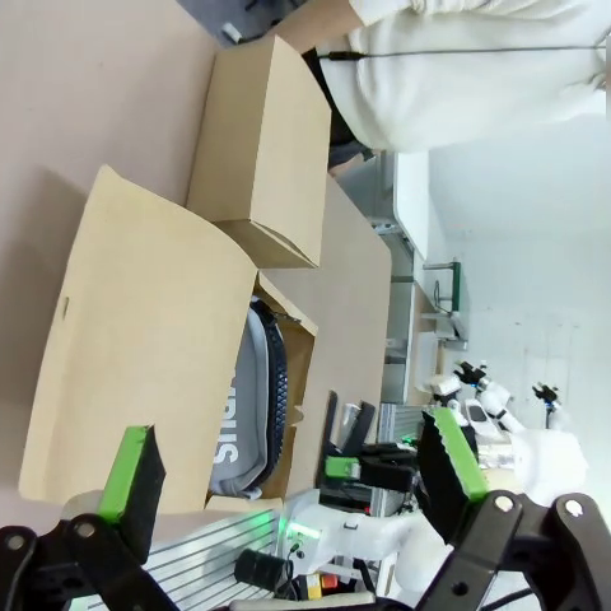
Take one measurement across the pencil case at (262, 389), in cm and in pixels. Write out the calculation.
Real span ≈ 18.9 cm
Edges: (239, 496), (277, 324)
Span in the image = √((277 - 239)² + (496 - 324)²) = 176 px
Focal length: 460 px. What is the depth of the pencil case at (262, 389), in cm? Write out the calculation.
Depth = focal length · real span / span in the image = 460 · 18.9 / 176 = 49.4 cm
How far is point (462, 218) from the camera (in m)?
3.371
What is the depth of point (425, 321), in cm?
231.0
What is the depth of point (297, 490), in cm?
77.9
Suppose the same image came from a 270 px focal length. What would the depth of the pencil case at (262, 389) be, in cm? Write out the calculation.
Depth = focal length · real span / span in the image = 270 · 18.9 / 176 = 29.0 cm
